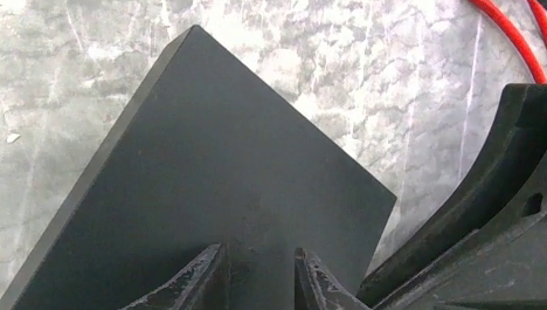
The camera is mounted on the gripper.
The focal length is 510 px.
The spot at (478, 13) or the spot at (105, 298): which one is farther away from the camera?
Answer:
The spot at (478, 13)
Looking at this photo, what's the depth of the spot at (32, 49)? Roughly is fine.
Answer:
Around 153 mm
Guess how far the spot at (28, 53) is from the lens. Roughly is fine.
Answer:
Around 152 mm
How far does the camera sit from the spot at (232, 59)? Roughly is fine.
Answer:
Around 159 mm
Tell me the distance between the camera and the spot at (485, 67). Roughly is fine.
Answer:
Around 274 mm
